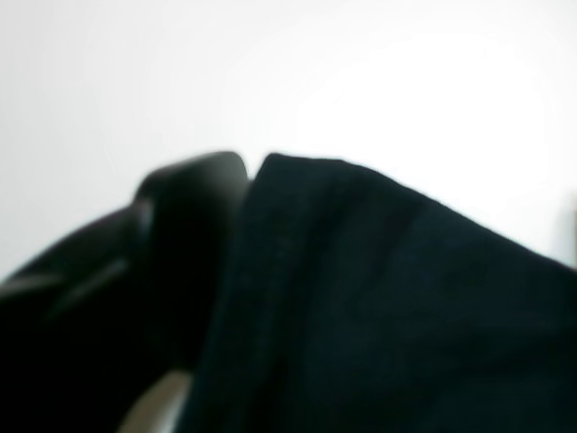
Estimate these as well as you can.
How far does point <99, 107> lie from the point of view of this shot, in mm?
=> approx. 137 millimetres
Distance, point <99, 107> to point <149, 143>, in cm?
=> approx. 1.5 centimetres
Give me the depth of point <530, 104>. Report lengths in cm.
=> approx. 11.6 centimetres
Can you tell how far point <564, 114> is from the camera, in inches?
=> approx. 4.5 inches
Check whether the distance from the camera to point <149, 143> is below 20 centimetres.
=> yes
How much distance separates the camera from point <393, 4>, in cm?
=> approx. 12.8 centimetres
